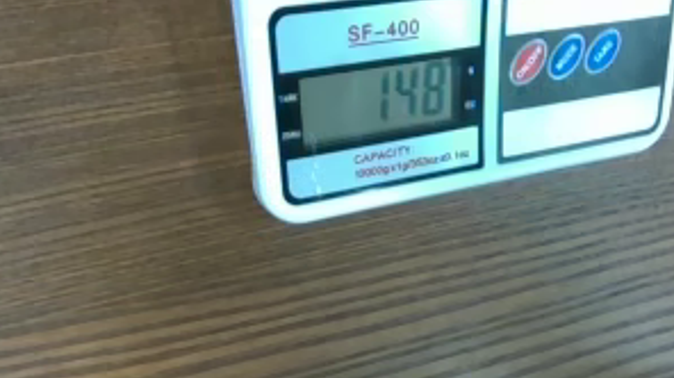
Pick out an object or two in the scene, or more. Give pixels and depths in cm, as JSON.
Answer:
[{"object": "white scale", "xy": [474, 69], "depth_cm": 22.7}, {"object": "table", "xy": [51, 365], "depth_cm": 21.1}]

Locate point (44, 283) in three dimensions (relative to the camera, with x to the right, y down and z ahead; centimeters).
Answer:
(-8.3, 2.7, 20.7)

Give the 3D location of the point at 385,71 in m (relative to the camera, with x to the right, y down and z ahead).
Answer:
(0.014, -0.033, 0.215)

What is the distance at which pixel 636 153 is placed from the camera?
0.281m

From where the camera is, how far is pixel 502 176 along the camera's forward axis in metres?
0.242

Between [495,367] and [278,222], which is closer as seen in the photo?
[278,222]

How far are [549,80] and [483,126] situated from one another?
0.088 feet

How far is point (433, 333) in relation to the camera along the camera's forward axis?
10.23 inches

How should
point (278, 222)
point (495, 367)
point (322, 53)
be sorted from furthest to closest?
point (495, 367) → point (278, 222) → point (322, 53)

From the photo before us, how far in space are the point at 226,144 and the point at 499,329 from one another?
12.4cm

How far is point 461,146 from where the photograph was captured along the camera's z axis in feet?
0.765

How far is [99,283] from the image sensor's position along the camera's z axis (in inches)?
8.37

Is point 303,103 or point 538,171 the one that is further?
point 538,171

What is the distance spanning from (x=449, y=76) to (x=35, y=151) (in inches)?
4.72

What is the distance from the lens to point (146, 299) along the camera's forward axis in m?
0.219

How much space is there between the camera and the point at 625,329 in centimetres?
29.5

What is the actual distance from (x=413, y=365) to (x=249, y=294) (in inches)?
2.68

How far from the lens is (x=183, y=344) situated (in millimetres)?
226
